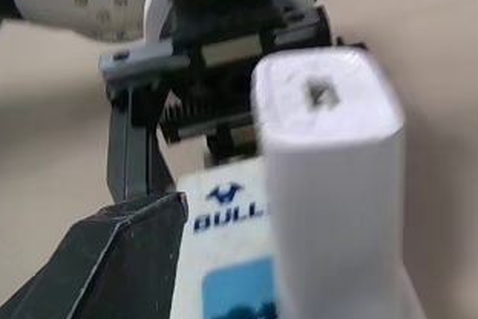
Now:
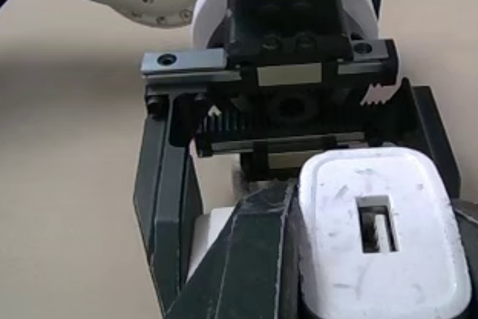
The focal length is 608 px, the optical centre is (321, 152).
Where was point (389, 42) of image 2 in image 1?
[320, 9]
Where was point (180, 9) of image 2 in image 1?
[136, 22]
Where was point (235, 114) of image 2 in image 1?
[194, 101]
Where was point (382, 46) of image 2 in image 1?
[314, 13]
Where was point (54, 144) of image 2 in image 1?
[45, 167]
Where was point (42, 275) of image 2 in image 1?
hidden
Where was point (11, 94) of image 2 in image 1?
out of view
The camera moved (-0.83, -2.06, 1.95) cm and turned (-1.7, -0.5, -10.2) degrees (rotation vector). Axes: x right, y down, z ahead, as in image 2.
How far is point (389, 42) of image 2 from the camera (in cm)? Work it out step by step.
Match in image 1: (320, 9)
Lens distortion: small
Without the rotation = (320, 9) rotated by (1.7, 0.5, 10.2) degrees = (352, -8)
Shift in y = -8 - 42 = -50 px
Pixels from centre = -8 - 152 = -160 px
Depth = (focal length * move down - pixels from centre * move ahead) / shift = (608 * (-2.06) - (-160) * 1.95) / (-50) = (-1252.48 - (-312)) / (-50) = -940.48 / (-50) = 18.8 cm
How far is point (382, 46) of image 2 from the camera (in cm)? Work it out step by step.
Match in image 1: (314, 13)
Lens distortion: small
Without the rotation = (314, 13) rotated by (1.7, 0.5, 10.2) degrees = (346, -5)
Shift in y = -5 - 46 = -51 px
Pixels from centre = -5 - 152 = -157 px
Depth = (focal length * move down - pixels from centre * move ahead) / shift = (608 * (-2.06) - (-157) * 1.95) / (-51) = (-1252.48 - (-306.15)) / (-51) = -946.33 / (-51) = 18.6 cm
